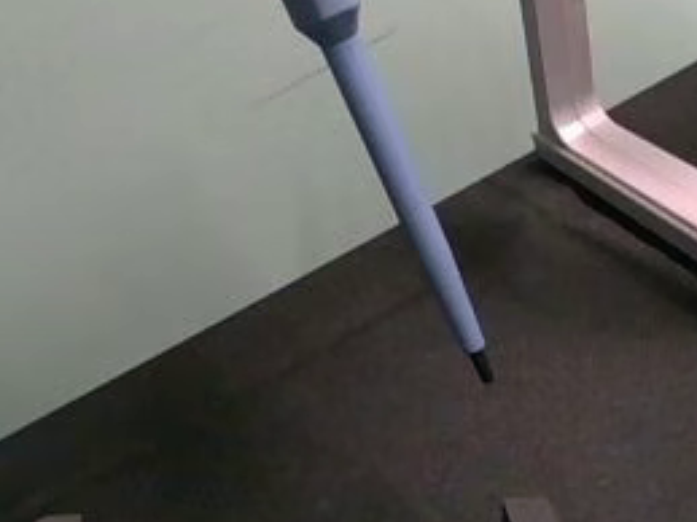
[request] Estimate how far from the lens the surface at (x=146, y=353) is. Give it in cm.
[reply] 75.5
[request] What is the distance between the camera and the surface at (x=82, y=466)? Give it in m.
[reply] 0.380
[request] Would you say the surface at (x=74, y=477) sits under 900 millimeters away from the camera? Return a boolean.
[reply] true
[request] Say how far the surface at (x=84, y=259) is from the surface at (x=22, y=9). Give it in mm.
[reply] 176
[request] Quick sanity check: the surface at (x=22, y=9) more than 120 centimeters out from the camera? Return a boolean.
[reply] false
